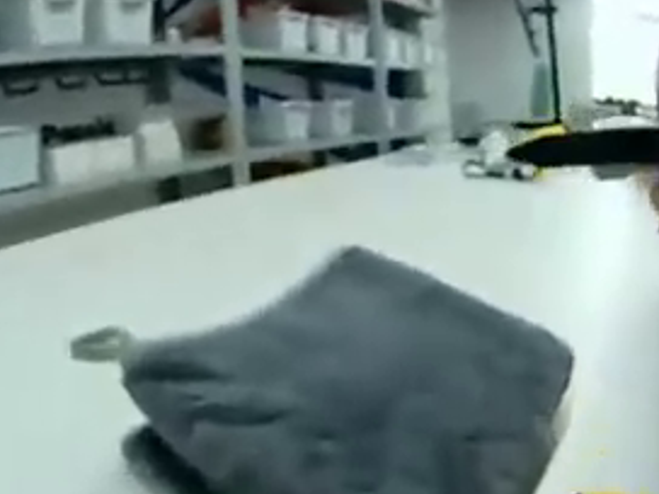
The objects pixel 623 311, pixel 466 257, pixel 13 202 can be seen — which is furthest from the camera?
pixel 13 202

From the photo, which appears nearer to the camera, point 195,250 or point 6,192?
point 195,250

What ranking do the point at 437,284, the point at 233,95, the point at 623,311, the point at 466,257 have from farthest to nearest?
the point at 233,95 > the point at 466,257 > the point at 623,311 > the point at 437,284

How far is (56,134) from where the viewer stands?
96.66 inches

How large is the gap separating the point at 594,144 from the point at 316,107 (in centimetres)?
324.0

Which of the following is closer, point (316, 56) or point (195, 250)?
point (195, 250)

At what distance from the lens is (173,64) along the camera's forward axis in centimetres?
295.2

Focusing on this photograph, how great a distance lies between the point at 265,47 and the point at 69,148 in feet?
4.323

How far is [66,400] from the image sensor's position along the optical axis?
295mm

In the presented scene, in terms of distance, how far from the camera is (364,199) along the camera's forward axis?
36.45 inches

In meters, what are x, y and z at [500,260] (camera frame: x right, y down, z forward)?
(0.192, 0.013, 0.557)

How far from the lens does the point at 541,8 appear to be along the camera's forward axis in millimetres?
1976

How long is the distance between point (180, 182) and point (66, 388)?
2.988m

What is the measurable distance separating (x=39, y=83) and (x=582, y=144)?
273.0cm

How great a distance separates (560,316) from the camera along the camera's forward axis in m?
0.399

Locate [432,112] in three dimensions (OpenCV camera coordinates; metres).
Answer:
(1.071, -1.376, 5.104)

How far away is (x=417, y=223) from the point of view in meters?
0.729

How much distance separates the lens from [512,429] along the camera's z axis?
20.7 centimetres

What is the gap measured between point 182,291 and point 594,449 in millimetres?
396

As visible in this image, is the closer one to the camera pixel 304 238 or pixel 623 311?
pixel 623 311

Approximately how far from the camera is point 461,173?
4.029ft

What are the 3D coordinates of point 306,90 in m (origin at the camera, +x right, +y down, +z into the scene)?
(-0.169, -1.275, 4.074)

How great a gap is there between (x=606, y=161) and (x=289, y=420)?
0.283 m
